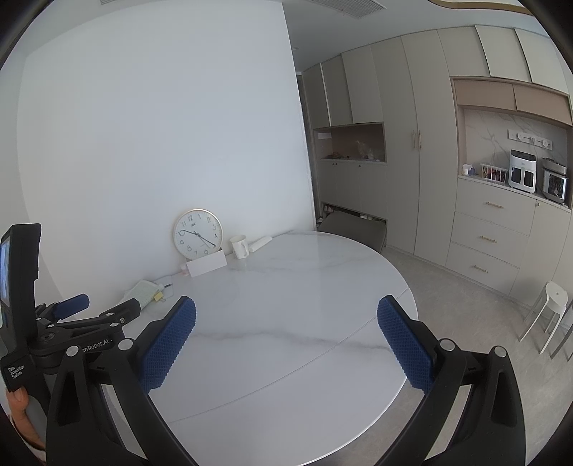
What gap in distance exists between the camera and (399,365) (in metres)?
0.43

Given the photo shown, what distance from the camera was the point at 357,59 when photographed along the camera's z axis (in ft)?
5.52

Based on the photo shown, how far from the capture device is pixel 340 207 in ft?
9.57

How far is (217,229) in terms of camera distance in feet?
3.40

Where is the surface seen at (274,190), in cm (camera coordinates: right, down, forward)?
(-6.0, -25.8, 120.8)

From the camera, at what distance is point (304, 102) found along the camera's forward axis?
2.72 metres

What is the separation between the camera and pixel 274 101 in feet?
3.41

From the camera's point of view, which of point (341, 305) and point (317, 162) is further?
point (317, 162)

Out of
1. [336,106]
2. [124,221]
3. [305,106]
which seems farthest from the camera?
[305,106]

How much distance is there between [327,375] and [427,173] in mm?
1906

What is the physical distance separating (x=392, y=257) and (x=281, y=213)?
1490 millimetres

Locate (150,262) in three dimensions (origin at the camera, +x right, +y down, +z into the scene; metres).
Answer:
(-0.674, 0.128, 0.955)

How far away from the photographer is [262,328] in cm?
64.8

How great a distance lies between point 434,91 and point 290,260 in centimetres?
183.7

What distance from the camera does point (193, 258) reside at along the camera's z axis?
39.93 inches

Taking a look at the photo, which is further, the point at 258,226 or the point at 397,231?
the point at 397,231

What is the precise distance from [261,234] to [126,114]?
0.97 meters
